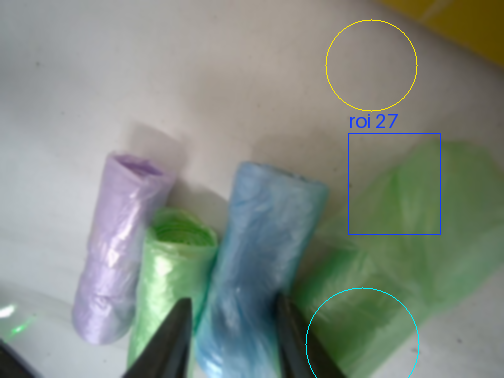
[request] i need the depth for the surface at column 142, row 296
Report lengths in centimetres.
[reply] About 10.4 cm.
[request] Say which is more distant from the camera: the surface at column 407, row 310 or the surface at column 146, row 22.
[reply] The more distant is the surface at column 146, row 22.
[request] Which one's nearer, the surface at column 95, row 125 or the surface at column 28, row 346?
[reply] It looks like the surface at column 95, row 125 is nearer.
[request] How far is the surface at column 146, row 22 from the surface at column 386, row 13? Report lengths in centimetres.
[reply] Close to 11.5 cm.
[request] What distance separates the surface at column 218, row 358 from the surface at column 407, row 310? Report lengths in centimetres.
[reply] My estimate is 7.9 cm.
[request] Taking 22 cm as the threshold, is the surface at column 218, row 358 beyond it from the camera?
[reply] no
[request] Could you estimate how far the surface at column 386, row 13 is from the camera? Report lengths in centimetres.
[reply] The depth is 9.3 cm.
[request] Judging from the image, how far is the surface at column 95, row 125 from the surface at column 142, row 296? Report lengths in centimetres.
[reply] That's roughly 9.8 cm.
